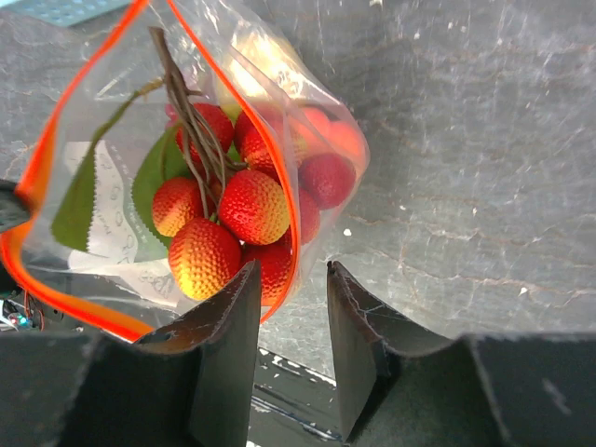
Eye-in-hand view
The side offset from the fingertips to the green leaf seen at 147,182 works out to 88 millimeters left.
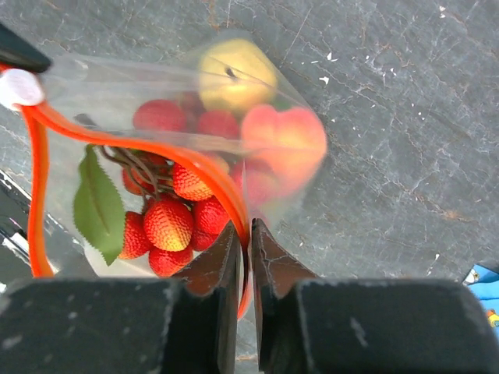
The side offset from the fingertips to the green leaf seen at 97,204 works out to 97 millimeters left.
